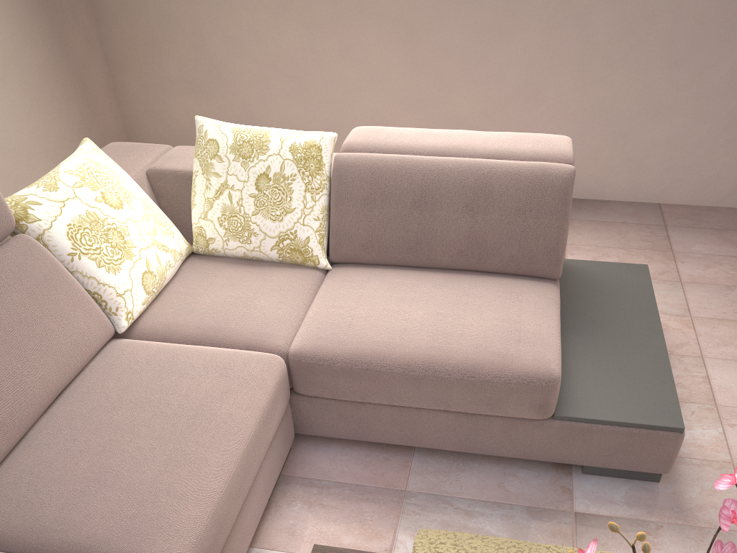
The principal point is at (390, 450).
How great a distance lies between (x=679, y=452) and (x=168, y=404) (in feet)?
5.13

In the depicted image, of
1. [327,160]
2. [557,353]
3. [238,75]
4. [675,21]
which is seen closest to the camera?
[557,353]

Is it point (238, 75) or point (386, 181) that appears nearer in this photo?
point (386, 181)

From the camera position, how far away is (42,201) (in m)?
1.80

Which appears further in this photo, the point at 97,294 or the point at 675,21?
the point at 675,21

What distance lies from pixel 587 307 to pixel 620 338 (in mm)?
211

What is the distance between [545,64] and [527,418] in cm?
221

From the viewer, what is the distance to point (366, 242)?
2177 mm

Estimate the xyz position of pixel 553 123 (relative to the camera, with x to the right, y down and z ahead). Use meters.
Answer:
(0.83, -1.67, 3.34)

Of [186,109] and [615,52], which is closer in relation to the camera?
[615,52]

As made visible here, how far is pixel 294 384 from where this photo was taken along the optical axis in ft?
6.42

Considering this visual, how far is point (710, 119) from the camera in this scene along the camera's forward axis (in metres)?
3.20

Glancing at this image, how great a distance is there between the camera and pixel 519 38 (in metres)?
3.11

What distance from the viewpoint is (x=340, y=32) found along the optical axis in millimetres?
3230

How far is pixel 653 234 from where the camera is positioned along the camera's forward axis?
324cm

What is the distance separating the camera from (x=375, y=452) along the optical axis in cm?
211

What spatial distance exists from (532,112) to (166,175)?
77.0 inches

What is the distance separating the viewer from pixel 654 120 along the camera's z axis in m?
3.25

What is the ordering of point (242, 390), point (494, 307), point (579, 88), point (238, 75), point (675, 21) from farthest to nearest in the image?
1. point (238, 75)
2. point (579, 88)
3. point (675, 21)
4. point (494, 307)
5. point (242, 390)

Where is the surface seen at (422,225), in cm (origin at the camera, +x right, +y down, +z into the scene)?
(10, -74, 213)

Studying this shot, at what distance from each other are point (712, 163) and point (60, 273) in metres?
3.14

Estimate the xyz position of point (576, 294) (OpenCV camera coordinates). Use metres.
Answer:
(0.67, -0.57, 2.37)

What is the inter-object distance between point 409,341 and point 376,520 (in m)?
0.53
